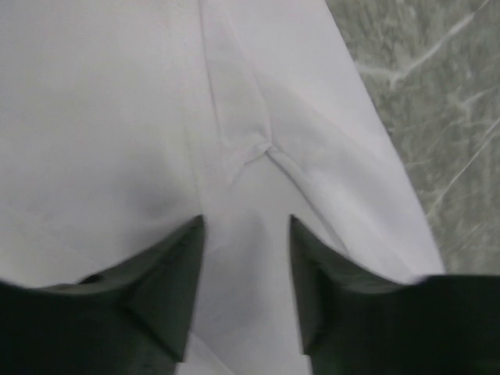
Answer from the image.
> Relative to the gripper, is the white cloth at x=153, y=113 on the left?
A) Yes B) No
A) Yes
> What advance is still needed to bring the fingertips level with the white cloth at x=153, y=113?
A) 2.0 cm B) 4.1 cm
B) 4.1 cm
